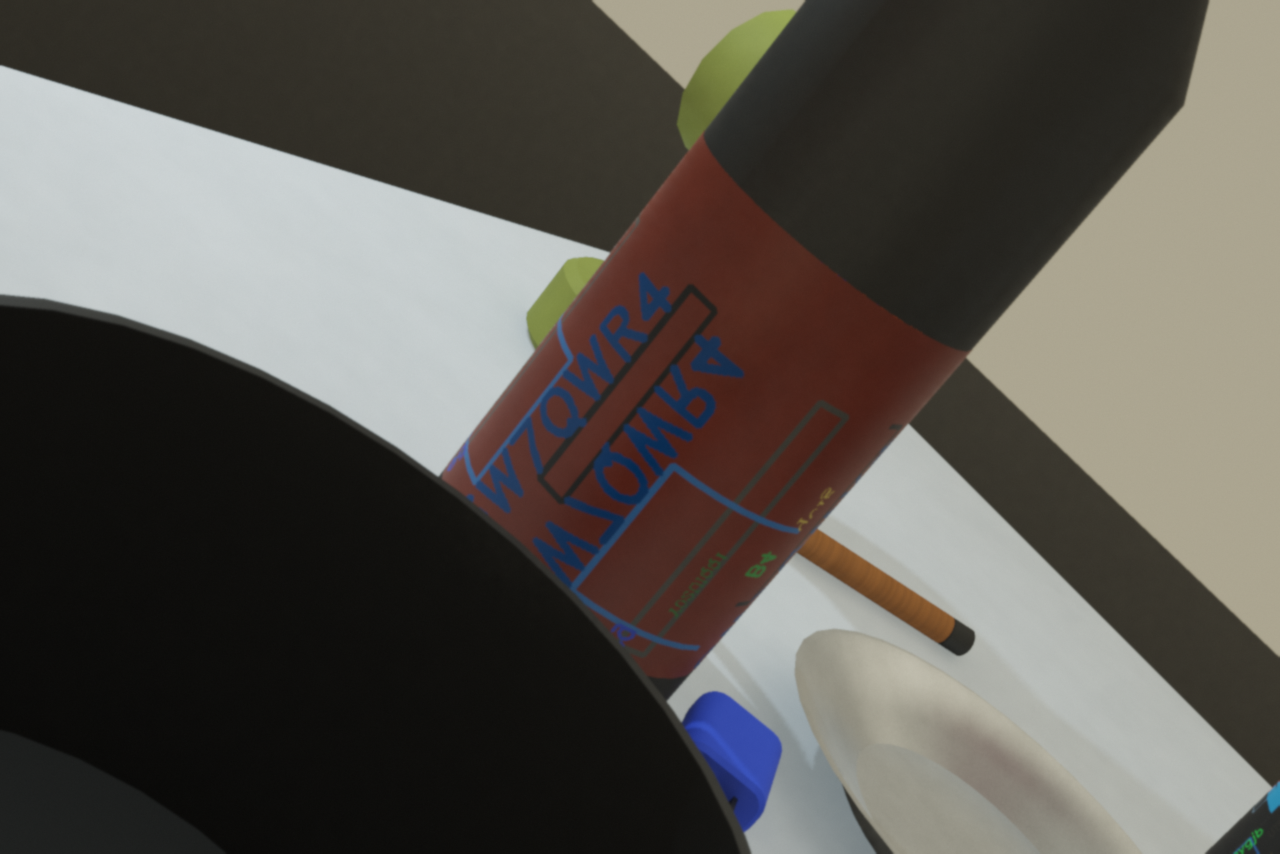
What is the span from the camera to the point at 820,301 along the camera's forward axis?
421 millimetres

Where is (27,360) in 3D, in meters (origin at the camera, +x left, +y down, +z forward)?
(0.102, -0.011, 0.300)

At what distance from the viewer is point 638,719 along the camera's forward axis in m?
0.33

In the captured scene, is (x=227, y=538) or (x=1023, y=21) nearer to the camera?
(x=227, y=538)

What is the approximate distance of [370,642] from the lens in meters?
0.35

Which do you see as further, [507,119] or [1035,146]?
[507,119]

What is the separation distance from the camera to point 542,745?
0.34 m

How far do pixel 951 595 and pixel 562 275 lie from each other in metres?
0.25

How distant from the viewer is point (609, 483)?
0.44m

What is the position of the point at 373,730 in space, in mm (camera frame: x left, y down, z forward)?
(52, 59, 352)

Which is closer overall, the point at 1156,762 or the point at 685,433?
the point at 685,433

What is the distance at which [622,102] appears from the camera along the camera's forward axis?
4952mm

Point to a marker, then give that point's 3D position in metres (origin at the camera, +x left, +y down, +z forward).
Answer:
(888,593), at (-0.105, 0.070, 0.760)

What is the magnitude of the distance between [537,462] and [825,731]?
0.595 ft

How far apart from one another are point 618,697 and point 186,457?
0.09 m

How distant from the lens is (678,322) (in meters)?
0.43

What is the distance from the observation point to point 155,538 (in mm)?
337

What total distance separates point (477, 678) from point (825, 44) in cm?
17.4
